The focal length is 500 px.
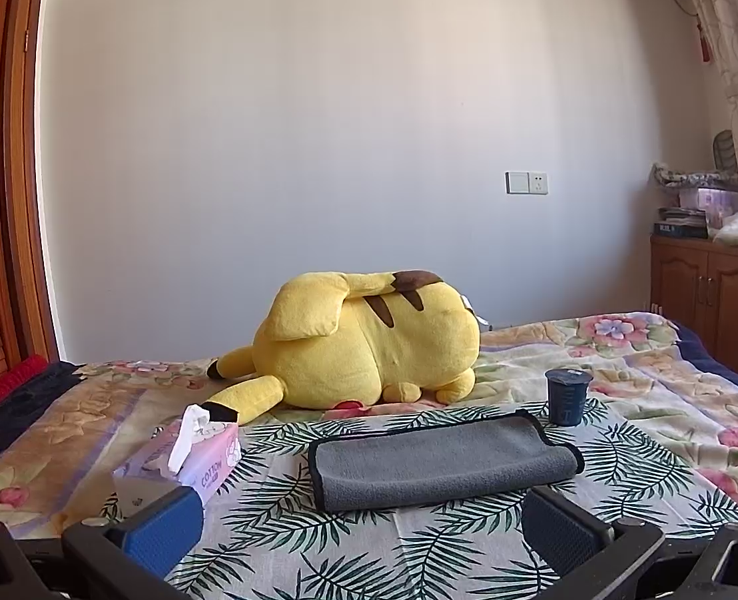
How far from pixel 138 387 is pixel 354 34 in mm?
1469

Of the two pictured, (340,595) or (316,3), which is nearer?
(340,595)

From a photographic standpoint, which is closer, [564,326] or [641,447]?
[641,447]

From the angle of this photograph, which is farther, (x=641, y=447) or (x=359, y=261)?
(x=359, y=261)

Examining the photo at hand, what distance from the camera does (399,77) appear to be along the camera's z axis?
172.0 centimetres

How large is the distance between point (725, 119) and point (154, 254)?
2.460 metres

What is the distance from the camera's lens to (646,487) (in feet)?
1.474

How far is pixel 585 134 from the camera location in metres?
1.793

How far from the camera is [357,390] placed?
781 millimetres

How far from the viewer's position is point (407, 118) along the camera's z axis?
1746 millimetres

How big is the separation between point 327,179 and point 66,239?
1.061 m

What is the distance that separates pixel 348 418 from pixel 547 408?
11.20 inches

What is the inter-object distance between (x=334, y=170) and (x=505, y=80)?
0.756 metres

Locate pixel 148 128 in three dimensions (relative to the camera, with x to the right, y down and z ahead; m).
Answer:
(-0.822, -0.678, 1.675)

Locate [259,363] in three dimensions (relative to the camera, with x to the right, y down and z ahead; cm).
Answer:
(-18.0, 10.2, 79.6)

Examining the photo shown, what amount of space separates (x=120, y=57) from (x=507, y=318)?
1856 millimetres

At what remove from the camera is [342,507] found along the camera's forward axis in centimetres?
45.0

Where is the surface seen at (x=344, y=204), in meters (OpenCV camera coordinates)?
(-0.089, -0.347, 1.781)

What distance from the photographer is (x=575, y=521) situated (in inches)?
3.90

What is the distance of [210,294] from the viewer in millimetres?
1794

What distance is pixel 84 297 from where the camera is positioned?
1752 mm

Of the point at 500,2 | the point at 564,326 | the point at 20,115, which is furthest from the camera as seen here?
the point at 500,2

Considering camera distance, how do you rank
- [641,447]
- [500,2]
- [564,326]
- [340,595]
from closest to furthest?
[340,595] → [641,447] → [564,326] → [500,2]
